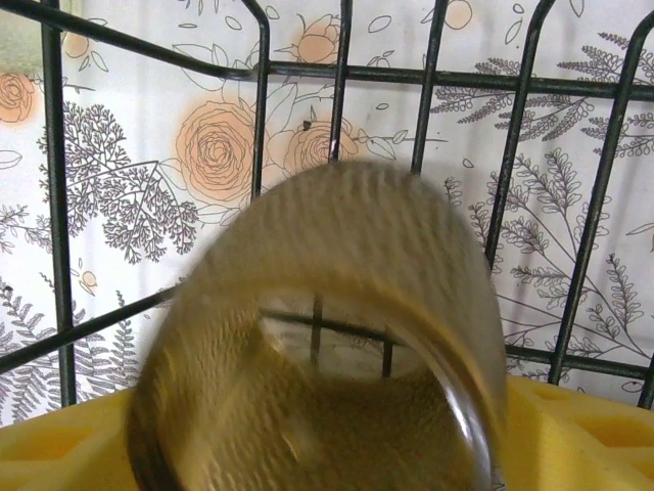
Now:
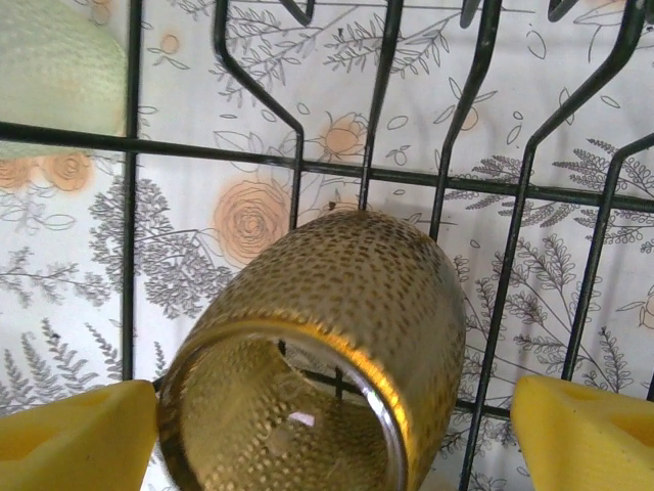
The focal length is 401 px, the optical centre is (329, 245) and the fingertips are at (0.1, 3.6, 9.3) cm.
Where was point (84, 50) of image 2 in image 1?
out of view
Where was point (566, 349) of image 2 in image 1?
[570, 281]
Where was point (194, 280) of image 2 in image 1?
[156, 219]
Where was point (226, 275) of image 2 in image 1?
[191, 211]
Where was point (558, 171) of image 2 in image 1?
[564, 73]
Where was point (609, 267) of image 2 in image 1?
[620, 184]
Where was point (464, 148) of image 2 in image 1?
[456, 52]
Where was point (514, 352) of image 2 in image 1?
[511, 286]
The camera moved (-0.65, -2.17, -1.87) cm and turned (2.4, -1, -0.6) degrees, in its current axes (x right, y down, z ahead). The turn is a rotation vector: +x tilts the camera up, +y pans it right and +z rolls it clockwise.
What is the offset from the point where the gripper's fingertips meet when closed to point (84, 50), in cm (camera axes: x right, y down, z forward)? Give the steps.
Match in image 1: out of view, so can't triangulate
Depth ≈ 16.6 cm
Right of the camera ≈ -10.3 cm
Down from the camera ≈ -8.2 cm
From the fingertips = (right, down, depth) − fingertips = (-10.3, -8.2, 16.6) − (0.1, 3.6, 9.3) = (-10.4, -11.8, 7.3) cm
Between the fingers? no
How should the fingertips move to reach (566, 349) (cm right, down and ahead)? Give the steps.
Match in image 1: (570, 281)
Lens distortion: small
Corrected for the turn = (570, 281) rotated by (-2.4, 1, 0.6) degrees = (580, 301)
Disparity in y = 301 − 349 = -48 px
Pixels from centre = 301 − 245 = 56 px
Depth = (focal length × move down − pixels from centre × move ahead) ÷ disparity = (401 × (-2.17) − 56 × (-1.87)) ÷ (-48) = (-870.17 − (-104.72)) ÷ (-48) = -765.45 ÷ (-48) = 15.9 cm
Right of the camera = (x − centre x) × depth ÷ focal length = (566 − 329) × 15.9 ÷ 401 = 9.4 cm
Down from the camera = (y − centre y) × depth ÷ focal length = (349 − 245) × 15.9 ÷ 401 = 4.1 cm
From the fingertips = (right, down, depth) − fingertips = (9.4, 4.1, 15.9) − (0.1, 3.6, 9.3) = (9.3, 0.5, 6.6) cm
Between the fingers? no
